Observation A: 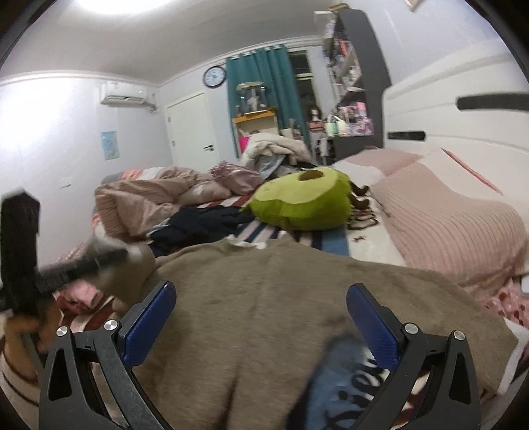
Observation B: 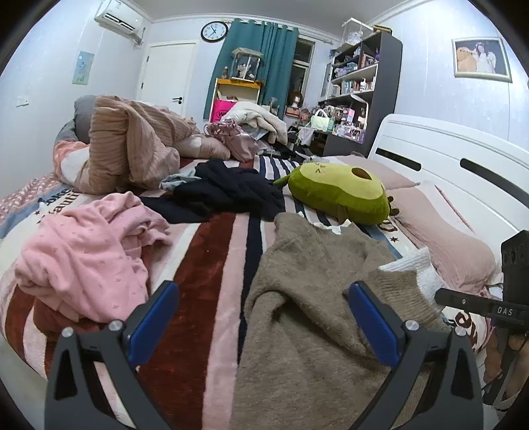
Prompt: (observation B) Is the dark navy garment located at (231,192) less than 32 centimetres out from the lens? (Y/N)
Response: N.

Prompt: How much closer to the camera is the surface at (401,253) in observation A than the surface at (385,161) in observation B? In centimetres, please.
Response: 93.3

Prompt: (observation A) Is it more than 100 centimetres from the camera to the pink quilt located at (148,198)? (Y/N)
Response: N.

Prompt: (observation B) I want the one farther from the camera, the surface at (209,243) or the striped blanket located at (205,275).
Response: surface at (209,243)

